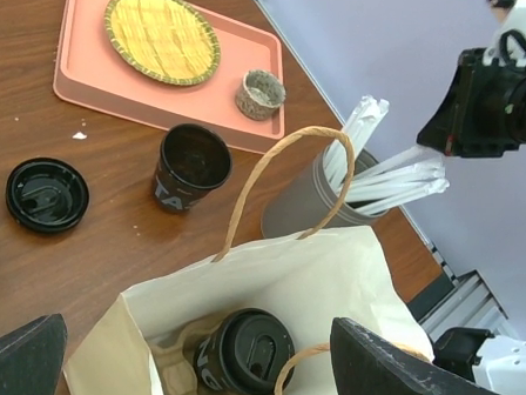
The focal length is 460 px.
In the camera image, which way does the gripper travel when it goes straight from the black lid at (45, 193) over to the black coffee cup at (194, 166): right or left?
Right.
If you read the photo like a line of Hebrew text, does the black lid come before or after the middle?
After.
